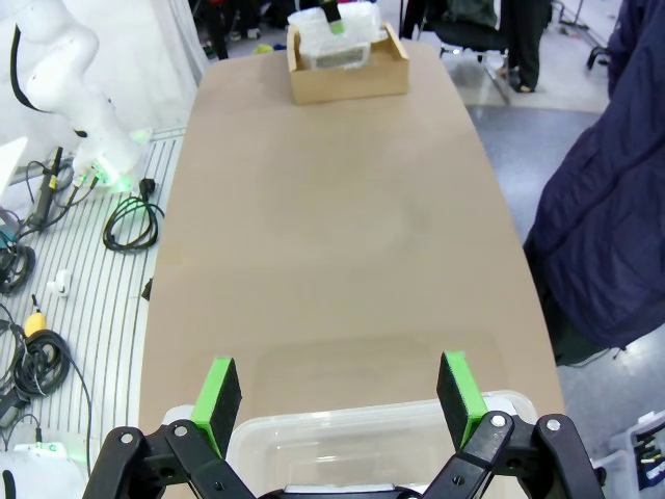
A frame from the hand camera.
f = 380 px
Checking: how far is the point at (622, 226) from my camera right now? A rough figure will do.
47 centimeters

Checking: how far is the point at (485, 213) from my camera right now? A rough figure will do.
59 centimeters

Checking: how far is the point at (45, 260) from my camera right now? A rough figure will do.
77 centimeters

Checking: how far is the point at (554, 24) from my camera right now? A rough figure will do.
280 centimeters

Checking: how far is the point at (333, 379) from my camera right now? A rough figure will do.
48 centimeters

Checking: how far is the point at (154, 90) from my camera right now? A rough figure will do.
178 centimeters

